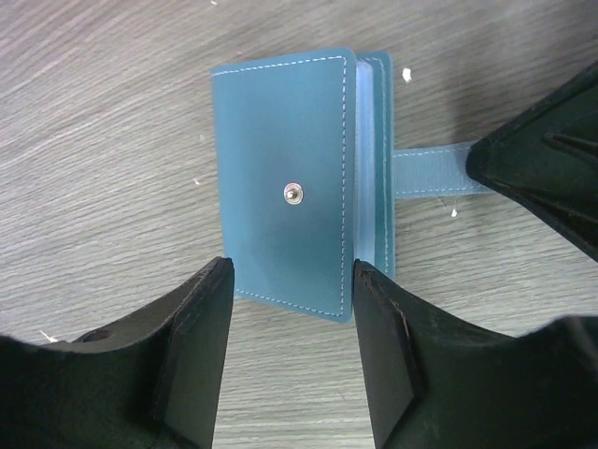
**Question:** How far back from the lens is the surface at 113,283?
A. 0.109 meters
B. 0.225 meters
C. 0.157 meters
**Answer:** B

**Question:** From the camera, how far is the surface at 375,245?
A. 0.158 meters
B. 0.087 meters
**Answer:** A

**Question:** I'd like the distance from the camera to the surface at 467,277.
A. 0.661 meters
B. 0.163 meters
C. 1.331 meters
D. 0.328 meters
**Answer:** B

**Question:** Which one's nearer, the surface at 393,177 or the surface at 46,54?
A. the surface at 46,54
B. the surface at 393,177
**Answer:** B

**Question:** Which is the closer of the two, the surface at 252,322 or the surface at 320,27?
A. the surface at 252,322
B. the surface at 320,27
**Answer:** B

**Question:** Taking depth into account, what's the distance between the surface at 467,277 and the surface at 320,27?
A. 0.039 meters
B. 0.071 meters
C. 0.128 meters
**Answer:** C

